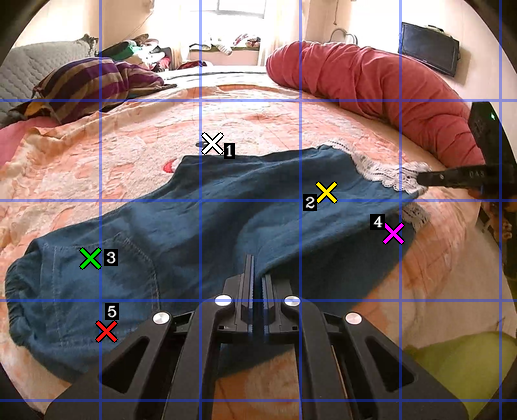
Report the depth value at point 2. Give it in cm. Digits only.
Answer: 21.0
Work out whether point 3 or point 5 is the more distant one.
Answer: point 3
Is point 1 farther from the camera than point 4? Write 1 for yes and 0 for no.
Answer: 1
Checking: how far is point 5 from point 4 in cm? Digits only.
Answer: 28.9
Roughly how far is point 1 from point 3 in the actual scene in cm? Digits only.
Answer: 26.8
